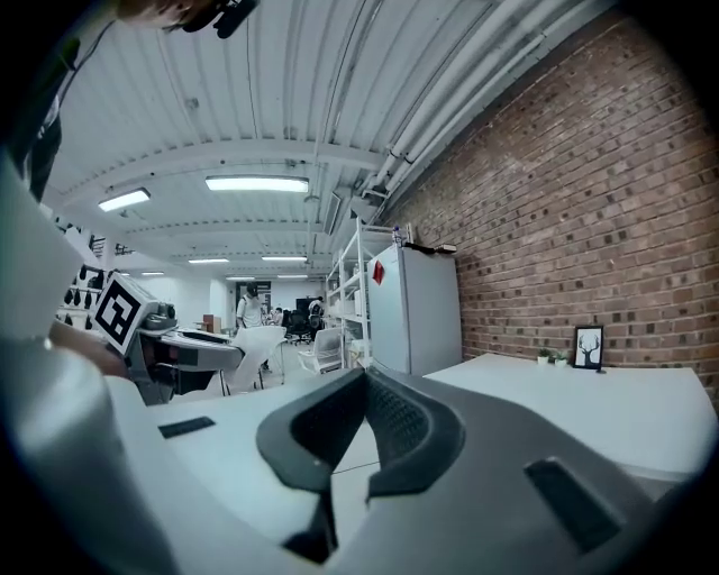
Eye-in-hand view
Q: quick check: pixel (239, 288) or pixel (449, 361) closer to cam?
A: Pixel (449, 361)
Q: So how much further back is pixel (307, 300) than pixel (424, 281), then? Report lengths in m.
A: Approx. 3.69 m
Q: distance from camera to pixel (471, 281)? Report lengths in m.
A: Approx. 1.18 m
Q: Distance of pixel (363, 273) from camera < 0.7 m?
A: No
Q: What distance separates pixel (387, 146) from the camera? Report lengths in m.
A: Approx. 1.37 m
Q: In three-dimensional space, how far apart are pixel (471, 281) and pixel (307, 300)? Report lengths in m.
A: Approx. 4.37 m
